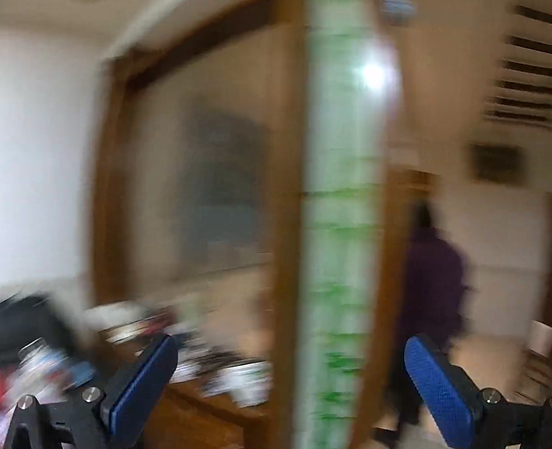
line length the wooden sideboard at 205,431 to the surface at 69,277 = 1.51 m
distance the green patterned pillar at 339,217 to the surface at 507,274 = 3.91 m
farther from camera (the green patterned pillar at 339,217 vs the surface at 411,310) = the surface at 411,310
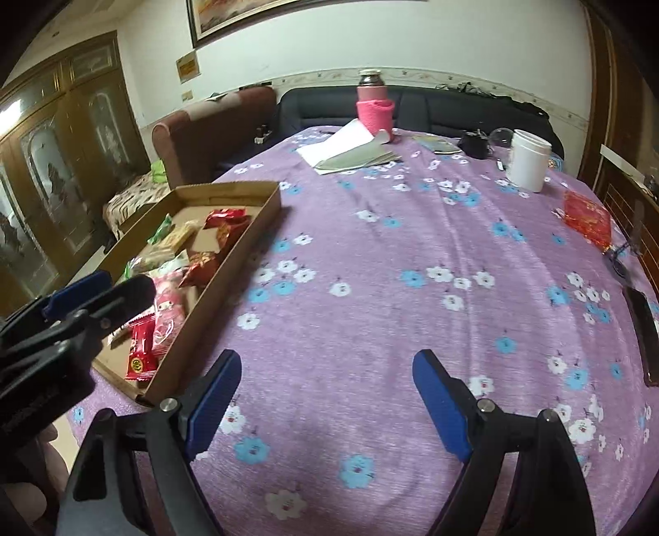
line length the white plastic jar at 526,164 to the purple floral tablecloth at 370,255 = 0.38 m
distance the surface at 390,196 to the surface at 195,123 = 1.30 m
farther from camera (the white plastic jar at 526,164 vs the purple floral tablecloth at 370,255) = the white plastic jar
